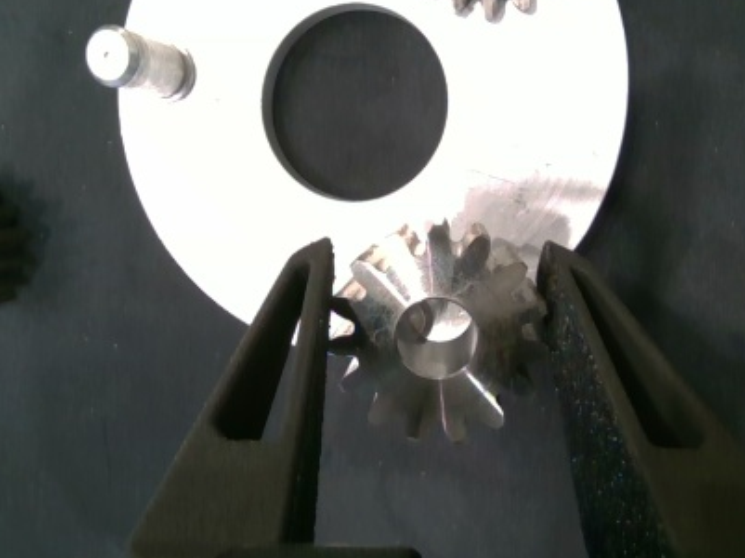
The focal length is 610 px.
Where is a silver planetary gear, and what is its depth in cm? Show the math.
Location: (448, 309)
Edge pixels: (442, 225), (442, 425)
Size in the image = 425 − 225 = 200 px
Actual size ≈ 3.8 cm
Depth = focal length × actual size / size in the image = 610 × 3.8 / 200 = 11.6 cm
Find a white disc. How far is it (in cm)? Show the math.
Location: (515, 177)
Edge pixels: (123, 134), (621, 134)
Size in the image = 621 − 123 = 498 px
Actual size ≈ 13.5 cm
Depth = focal length × actual size / size in the image = 610 × 13.5 / 498 = 16.5 cm
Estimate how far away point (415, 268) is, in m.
0.111
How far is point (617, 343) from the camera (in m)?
0.097
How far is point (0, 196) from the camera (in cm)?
19.1
